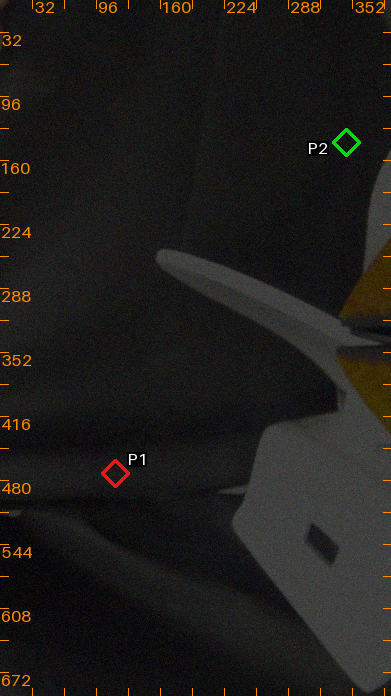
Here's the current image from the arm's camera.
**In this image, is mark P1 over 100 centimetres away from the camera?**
No.

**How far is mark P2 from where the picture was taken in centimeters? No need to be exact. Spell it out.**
Sixty-nine centimetres.

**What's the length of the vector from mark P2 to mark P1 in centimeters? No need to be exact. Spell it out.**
Eighty centimetres.

